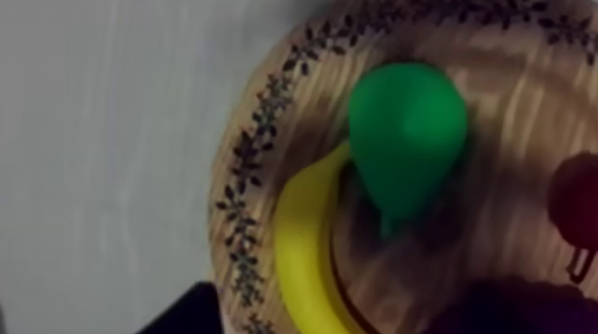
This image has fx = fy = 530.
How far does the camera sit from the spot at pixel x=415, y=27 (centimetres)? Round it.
29 centimetres
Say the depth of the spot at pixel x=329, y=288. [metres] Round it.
0.30 metres
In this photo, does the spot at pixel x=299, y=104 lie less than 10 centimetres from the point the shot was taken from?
no
